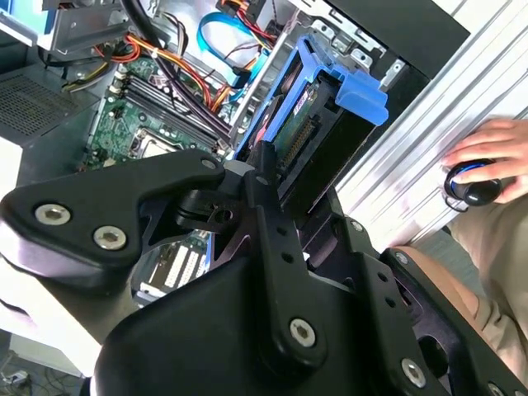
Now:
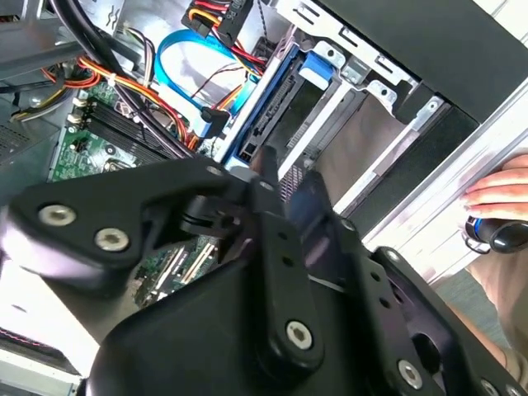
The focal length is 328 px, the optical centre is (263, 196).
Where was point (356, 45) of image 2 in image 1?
[341, 22]
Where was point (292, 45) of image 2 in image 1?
[296, 24]
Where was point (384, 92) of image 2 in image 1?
[362, 58]
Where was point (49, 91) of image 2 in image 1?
[93, 66]
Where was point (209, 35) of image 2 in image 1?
[234, 17]
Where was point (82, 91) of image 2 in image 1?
[121, 66]
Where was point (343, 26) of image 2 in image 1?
[332, 8]
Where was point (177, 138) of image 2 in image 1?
[203, 102]
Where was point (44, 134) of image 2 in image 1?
[87, 103]
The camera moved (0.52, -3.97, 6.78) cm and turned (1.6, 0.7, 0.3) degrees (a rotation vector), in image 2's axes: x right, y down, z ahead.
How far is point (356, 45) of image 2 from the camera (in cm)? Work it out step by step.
Same point in image 1: (341, 22)
Lens distortion: small
With the camera's turn undone = (341, 22) rotated by (-1.6, -0.7, -0.3) degrees = (335, 34)
Shift in x = 335 − 356 = -21 px
Pixels from centre = 335 − 263 = 72 px
Depth = (focal length × move right − pixels from centre × move ahead) / shift = (328 × 0.52 − 72 × 6.78) / (-21) = (170.56 − 488.16) / (-21) = -317.6 / (-21) = 15.1 cm
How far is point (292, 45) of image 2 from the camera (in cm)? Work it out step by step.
Same point in image 1: (296, 24)
Lens distortion: small
With the camera's turn undone = (296, 24) rotated by (-1.6, -0.7, -0.3) degrees = (291, 36)
Shift in y = 36 − 45 = -9 px, too small to triangulate
Depth by eye ≈ 17.7 cm
